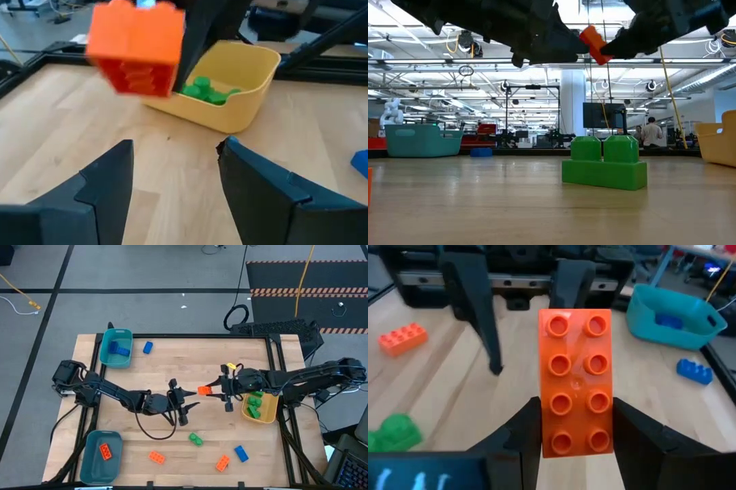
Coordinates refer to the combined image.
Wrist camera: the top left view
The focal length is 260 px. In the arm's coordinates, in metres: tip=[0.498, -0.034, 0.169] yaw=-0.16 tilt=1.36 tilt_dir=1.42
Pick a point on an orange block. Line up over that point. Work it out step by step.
Orange block: at (136, 47)
Spot straight below the gripper: (176, 155)
Gap right in the image ~ -0.013 m
Gap up in the image ~ 0.005 m
Image right, in the arm's axes = (cos(yaw), sin(yaw)) = (cos(-0.16), sin(-0.16)) = (0.987, -0.159)
Image up, in the arm's axes = (-sin(yaw), cos(yaw)) = (0.159, 0.987)
Move = gap right * image right + gap up * image up = -0.013 * (0.987, -0.159) + 0.005 * (0.159, 0.987) = (-0.012, 0.007) m
Goal = tip + move = (0.498, -0.034) + (-0.012, 0.007) = (0.486, -0.027) m
Length of the move = sqrt((-0.012)**2 + 0.007**2) = 0.014 m
Lined up already (within 0.02 m)? 0.014 < 0.02, so yes
